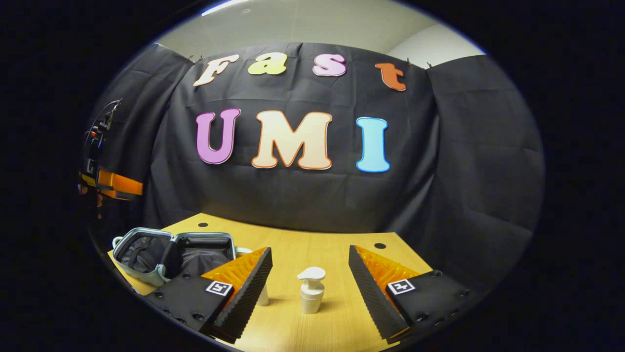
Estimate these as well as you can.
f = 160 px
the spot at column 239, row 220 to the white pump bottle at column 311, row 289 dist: 658 mm
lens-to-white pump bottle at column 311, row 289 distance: 226 mm
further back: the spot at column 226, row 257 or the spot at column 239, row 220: the spot at column 239, row 220
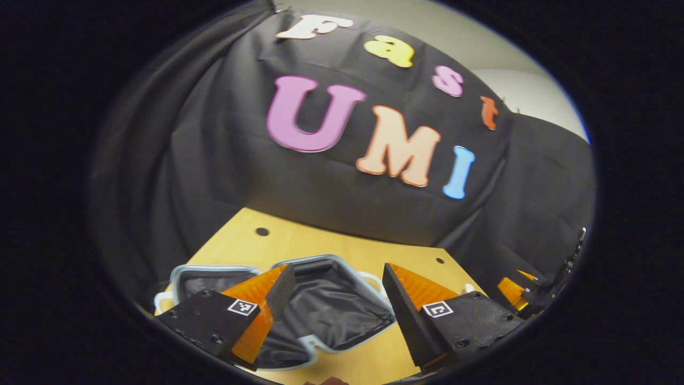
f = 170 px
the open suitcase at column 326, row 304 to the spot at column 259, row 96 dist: 755 mm
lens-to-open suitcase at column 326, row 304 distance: 335 mm
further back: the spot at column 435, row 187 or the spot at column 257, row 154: the spot at column 435, row 187
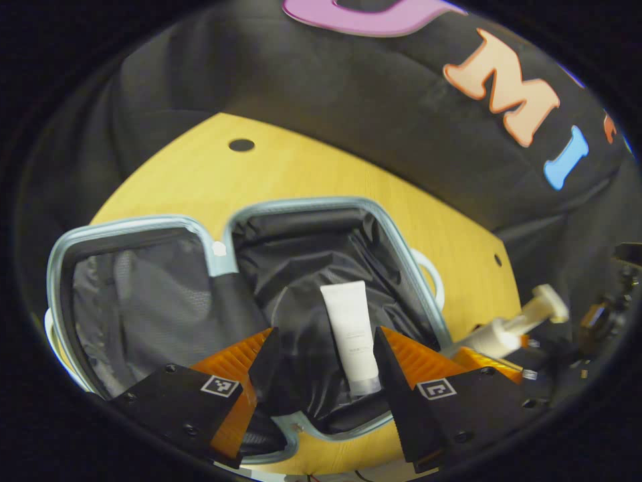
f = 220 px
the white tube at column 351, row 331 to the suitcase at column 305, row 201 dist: 182 mm
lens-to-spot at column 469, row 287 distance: 406 mm
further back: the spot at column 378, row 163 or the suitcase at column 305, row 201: the spot at column 378, row 163
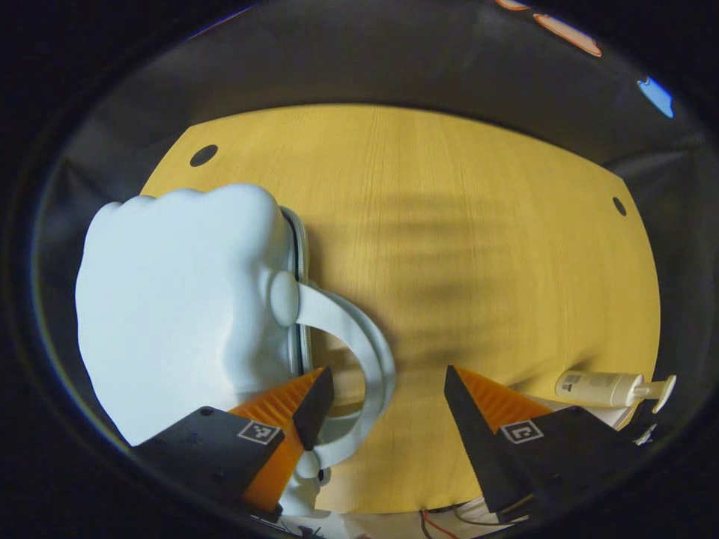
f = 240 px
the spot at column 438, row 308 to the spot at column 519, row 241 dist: 148 mm
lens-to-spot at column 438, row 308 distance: 225 mm
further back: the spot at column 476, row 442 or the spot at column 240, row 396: the spot at column 240, row 396
